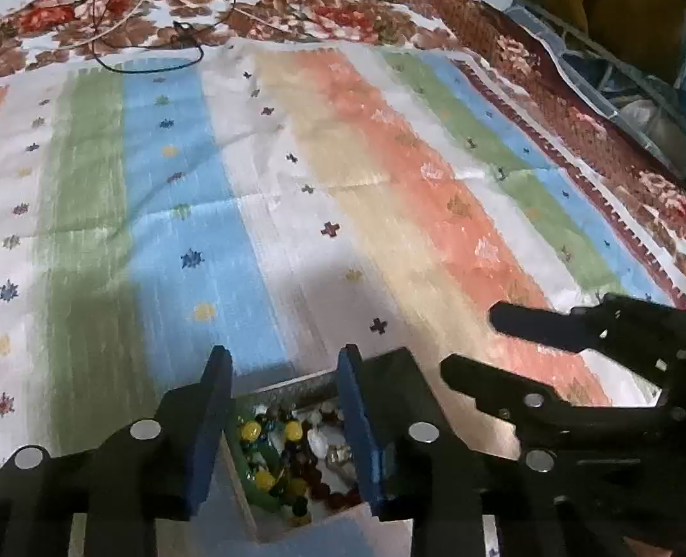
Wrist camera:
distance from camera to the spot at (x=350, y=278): 0.37 m
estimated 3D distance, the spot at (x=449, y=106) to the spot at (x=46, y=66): 0.73 m
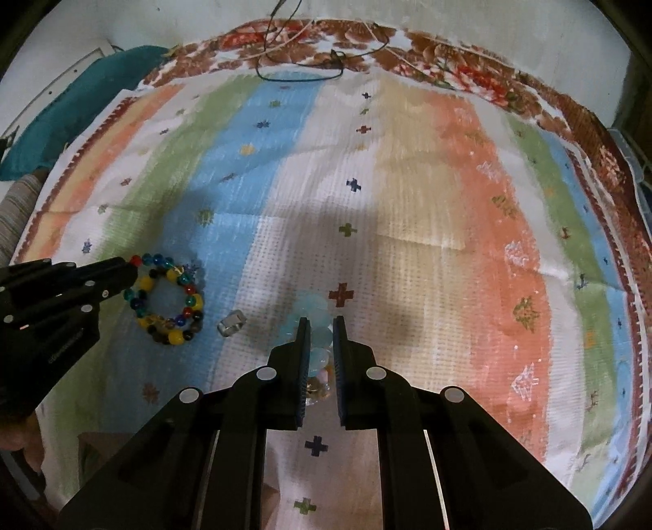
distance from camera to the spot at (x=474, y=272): 0.20 m
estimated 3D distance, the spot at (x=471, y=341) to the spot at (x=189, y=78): 0.73 m
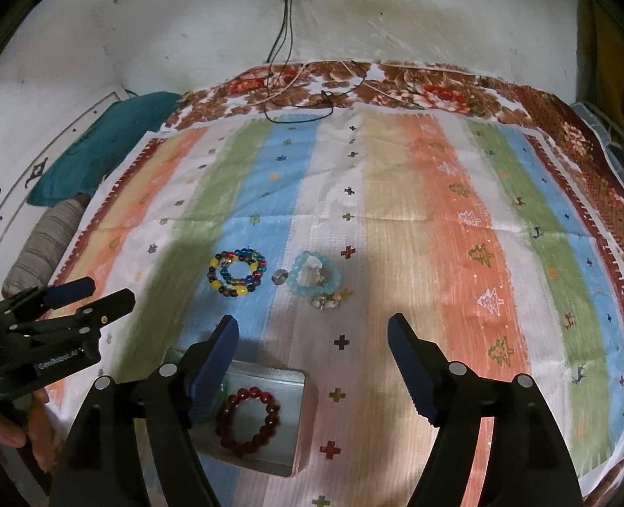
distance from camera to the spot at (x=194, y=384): 0.07 m
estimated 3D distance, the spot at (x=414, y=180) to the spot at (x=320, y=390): 0.34 m
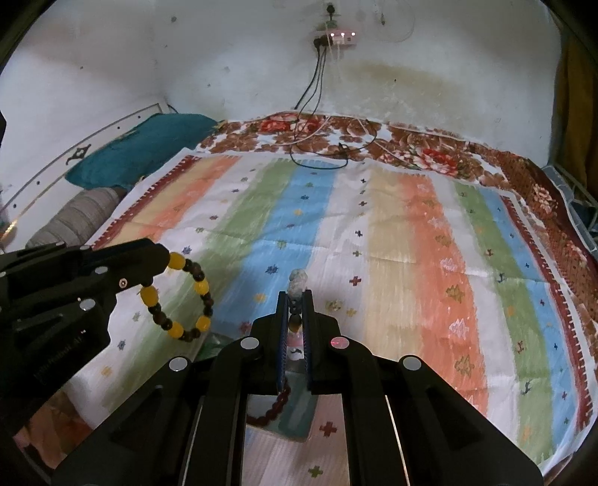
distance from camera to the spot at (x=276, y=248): 0.42 m
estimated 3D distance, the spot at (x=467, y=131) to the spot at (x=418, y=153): 0.34 m
